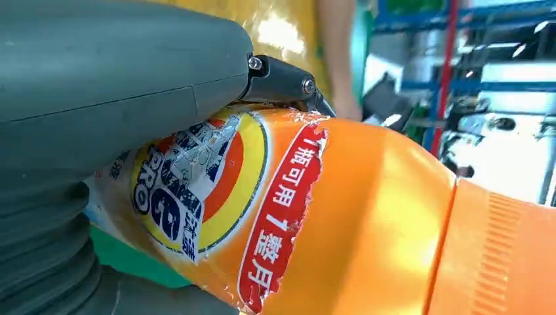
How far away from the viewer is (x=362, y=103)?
2.846 ft

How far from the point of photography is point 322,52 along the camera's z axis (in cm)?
62.0

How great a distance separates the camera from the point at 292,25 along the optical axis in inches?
20.41

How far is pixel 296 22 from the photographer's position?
0.526m

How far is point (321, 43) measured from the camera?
2.010 ft

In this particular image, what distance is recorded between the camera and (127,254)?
299mm

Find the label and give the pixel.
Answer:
(197,190)

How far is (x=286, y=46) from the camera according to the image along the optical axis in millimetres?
507
